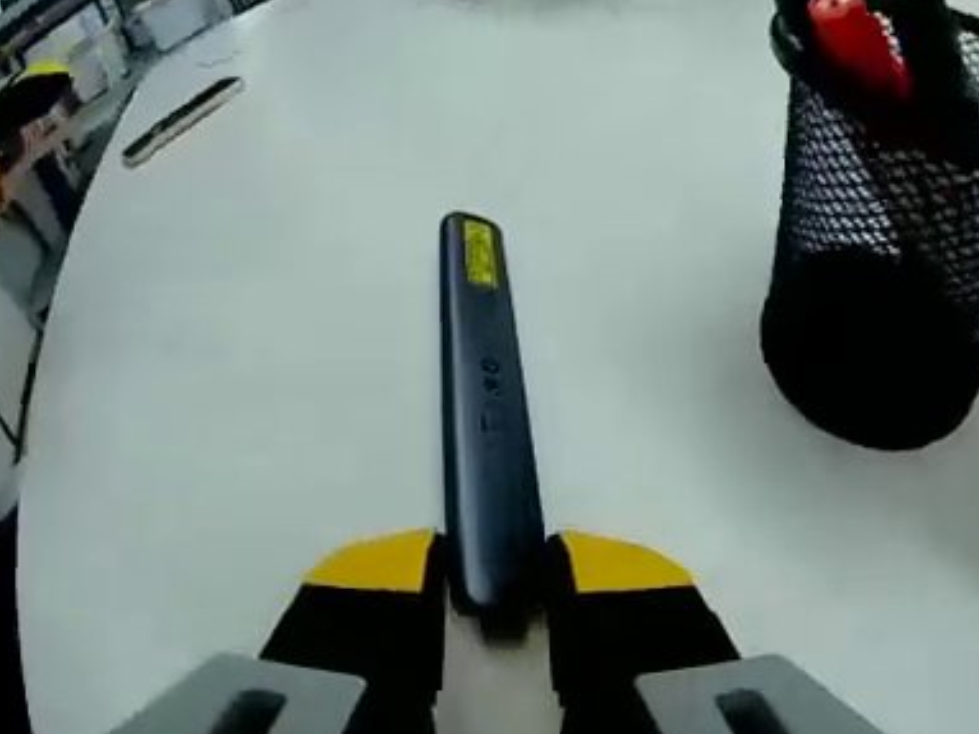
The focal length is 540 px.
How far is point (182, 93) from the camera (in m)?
0.716
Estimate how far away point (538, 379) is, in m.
0.170
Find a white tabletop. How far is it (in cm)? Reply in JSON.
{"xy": [259, 333], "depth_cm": 22.6}
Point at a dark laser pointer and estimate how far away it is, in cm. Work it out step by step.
Pixel: (484, 410)
Endpoints: (443, 425), (527, 418)
Span in pixels = sqrt((527 - 443)**2 + (425 - 418)**2) = 84 px
True span ~ 2.3 cm
Depth = focal length * true span / span in pixels = 540 * 2.3 / 84 = 14.8 cm
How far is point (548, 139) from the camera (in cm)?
27.8
